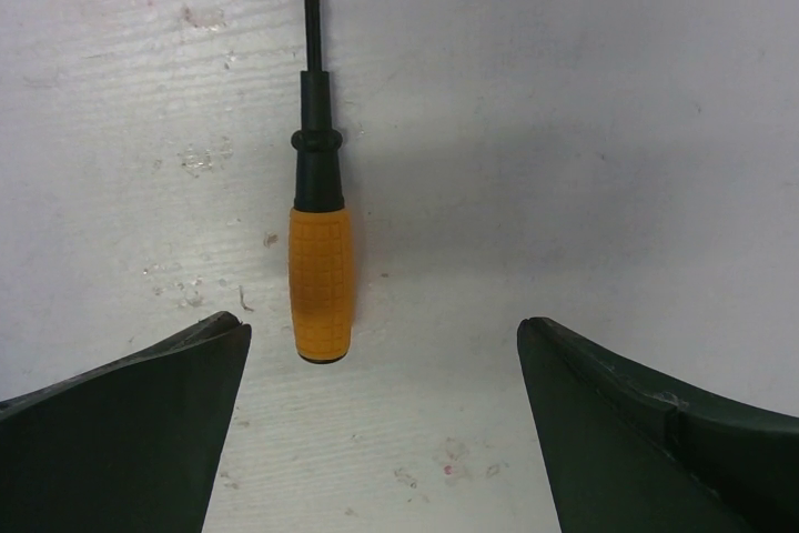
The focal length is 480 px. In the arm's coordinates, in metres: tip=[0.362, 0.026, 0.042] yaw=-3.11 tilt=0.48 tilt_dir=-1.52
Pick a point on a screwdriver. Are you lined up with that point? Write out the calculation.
Screwdriver: pixel (320, 221)
Spot straight below the gripper: (382, 280)
Offset right in the image ≈ -0.020 m
Offset up in the image ≈ 0.029 m
Image right, in the arm's axes = (cos(yaw), sin(yaw)) = (cos(-3.11), sin(-3.11)) = (-1.000, -0.032)
Image up, in the arm's axes = (-sin(yaw), cos(yaw)) = (0.032, -1.000)
Move = offset right × image right + offset up × image up = -0.020 × (-1.000, -0.032) + 0.029 × (0.032, -1.000) = (0.021, -0.028) m
Target = tip + move = (0.362, 0.026) + (0.021, -0.028) = (0.383, -0.002) m
Length of the move = √(0.021² + (-0.028)²) = 0.035 m
Lined up (within 0.02 m)? 0.035 ≥ 0.02, so no
